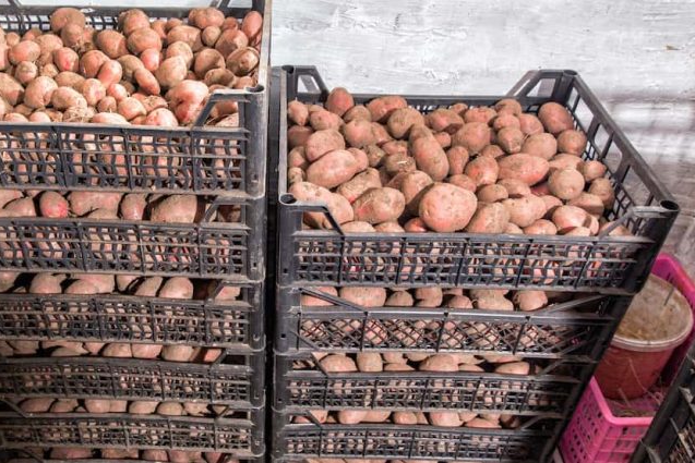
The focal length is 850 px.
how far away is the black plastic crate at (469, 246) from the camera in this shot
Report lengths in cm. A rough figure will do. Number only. 93
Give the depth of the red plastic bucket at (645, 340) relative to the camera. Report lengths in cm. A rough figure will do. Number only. 120
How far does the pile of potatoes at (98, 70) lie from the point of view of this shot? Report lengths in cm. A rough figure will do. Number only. 105
